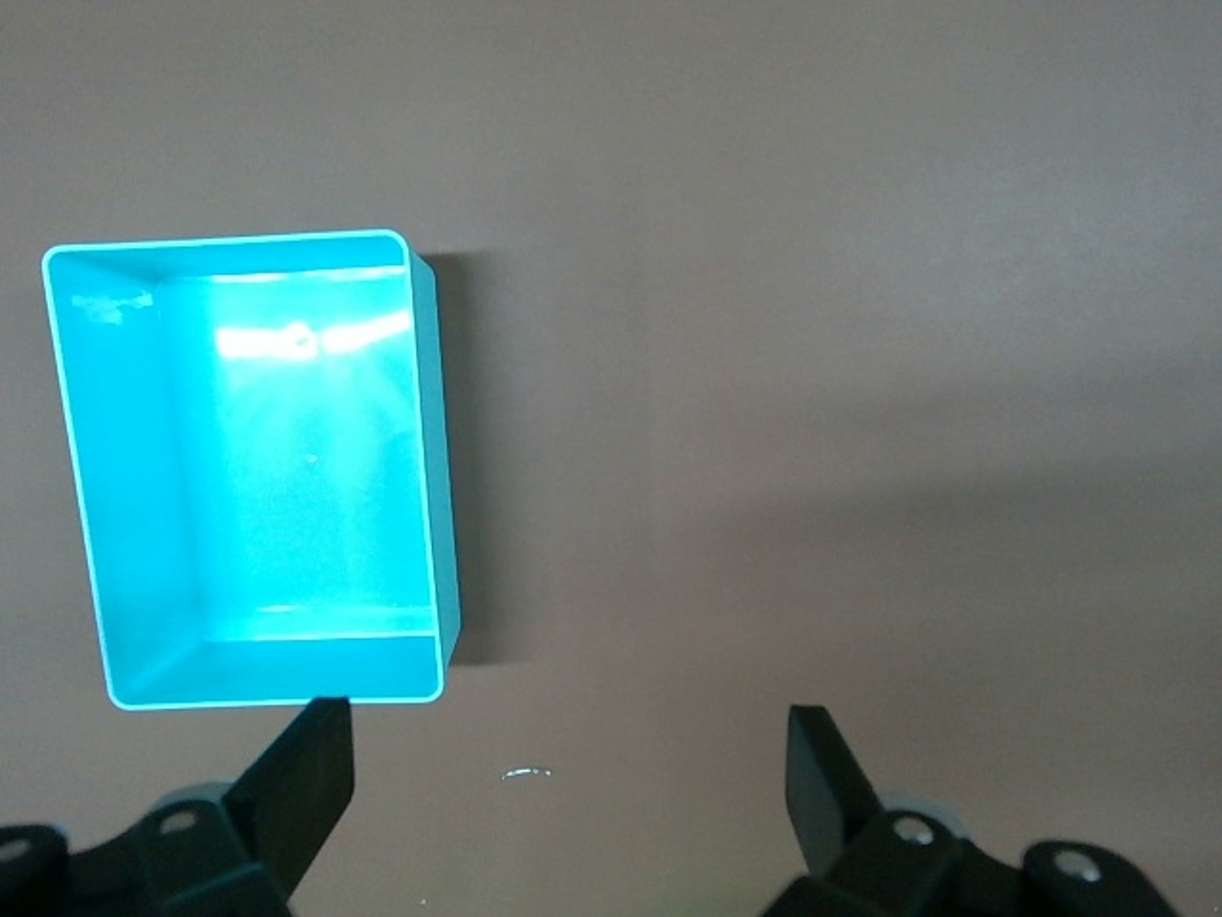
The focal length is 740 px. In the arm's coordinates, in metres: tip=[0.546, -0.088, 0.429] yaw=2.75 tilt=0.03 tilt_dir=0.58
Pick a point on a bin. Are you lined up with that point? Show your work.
Bin: pixel (438, 478)
Going straight down, the gripper lands at: (613, 484)
Offset right in the picture ≈ -0.128 m
Offset up in the picture ≈ 0.013 m
Picture right, in the arm's axes = (cos(yaw), sin(yaw)) = (cos(2.75), sin(2.75)) = (-0.924, 0.382)
Picture up, in the arm's axes = (-sin(yaw), cos(yaw)) = (-0.382, -0.924)
Move = offset right × picture right + offset up × picture up = -0.128 × (-0.924, 0.382) + 0.013 × (-0.382, -0.924) = (0.113, -0.061) m
Goal = tip + move = (0.546, -0.088) + (0.113, -0.061) = (0.659, -0.149) m
Length of the move = √(0.113² + (-0.061)²) = 0.128 m
Lined up (within 0.02 m)? 0.128 ≥ 0.02, so no
